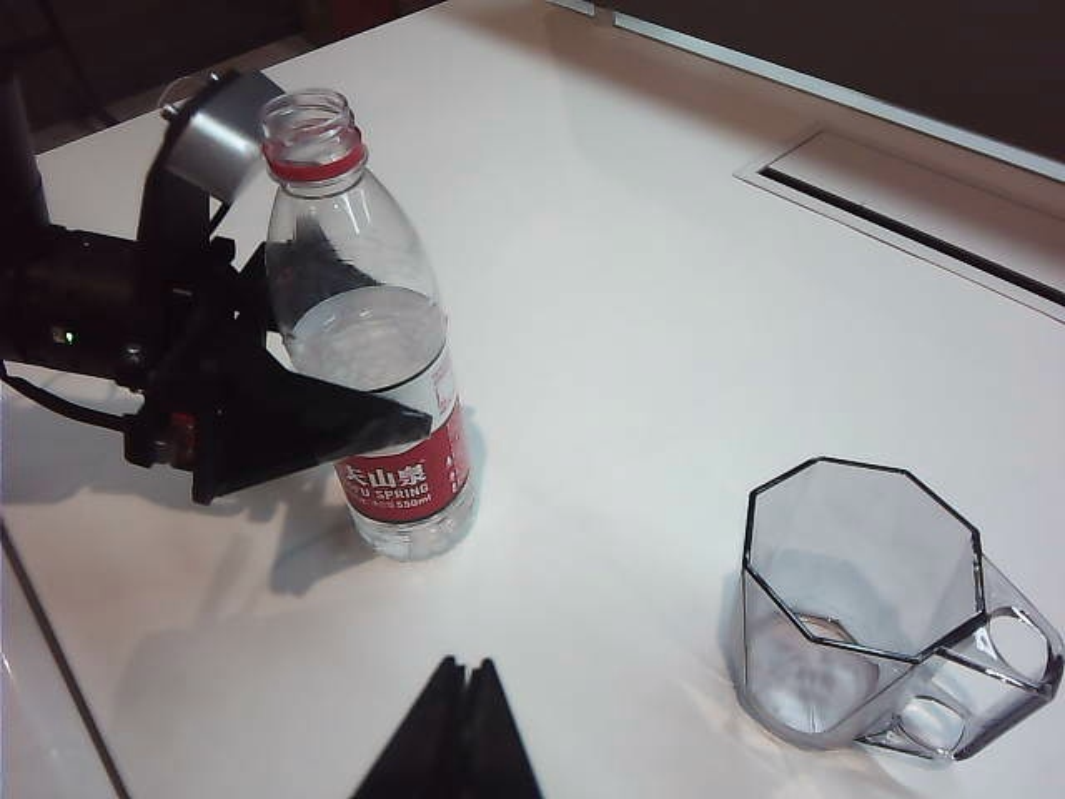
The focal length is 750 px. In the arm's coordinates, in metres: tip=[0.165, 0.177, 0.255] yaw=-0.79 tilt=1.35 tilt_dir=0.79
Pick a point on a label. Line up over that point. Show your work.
Label: at (401, 483)
Spot straight below the gripper: below the picture
Gap right in the picture ~ -0.058 m
Gap up in the picture ~ 0.163 m
Picture right, in the arm's axes = (cos(yaw), sin(yaw)) = (cos(-0.79), sin(-0.79)) = (0.704, -0.710)
Picture up, in the arm's axes = (-sin(yaw), cos(yaw)) = (0.710, 0.704)
Move = gap right * picture right + gap up * picture up = -0.058 * (0.704, -0.710) + 0.163 * (0.710, 0.704) = (0.075, 0.156) m
Target = tip + move = (0.165, 0.177) + (0.075, 0.156) = (0.240, 0.333) m
Length of the move = sqrt(0.075**2 + 0.156**2) = 0.173 m
Lined up already (within 0.02 m)? 0.173 >= 0.02, so no
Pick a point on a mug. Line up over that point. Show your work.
Mug: at (934, 665)
Spot straight below the gripper: below the picture
Gap right in the picture ~ 0.130 m
Gap up in the picture ~ 0.076 m
Picture right, in the arm's axes = (cos(yaw), sin(yaw)) = (cos(-0.79), sin(-0.79)) = (0.704, -0.710)
Picture up, in the arm's axes = (-sin(yaw), cos(yaw)) = (0.710, 0.704)
Move = gap right * picture right + gap up * picture up = 0.130 * (0.704, -0.710) + 0.076 * (0.710, 0.704) = (0.145, -0.039) m
Target = tip + move = (0.165, 0.177) + (0.145, -0.039) = (0.310, 0.138) m
Length of the move = sqrt(0.145**2 + (-0.039)**2) = 0.150 m
Lined up already (within 0.02 m)? 0.150 >= 0.02, so no
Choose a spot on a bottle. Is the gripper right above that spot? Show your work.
Bottle: at (360, 317)
Spot straight below the gripper: below the picture
Gap right in the picture ~ -0.059 m
Gap up in the picture ~ 0.161 m
Picture right, in the arm's axes = (cos(yaw), sin(yaw)) = (cos(-0.79), sin(-0.79)) = (0.704, -0.710)
Picture up, in the arm's axes = (-sin(yaw), cos(yaw)) = (0.710, 0.704)
Move = gap right * picture right + gap up * picture up = -0.059 * (0.704, -0.710) + 0.161 * (0.710, 0.704) = (0.073, 0.155) m
Target = tip + move = (0.165, 0.177) + (0.073, 0.155) = (0.238, 0.332) m
Length of the move = sqrt(0.073**2 + 0.155**2) = 0.171 m
Lined up (within 0.02 m)? 0.171 >= 0.02, so no
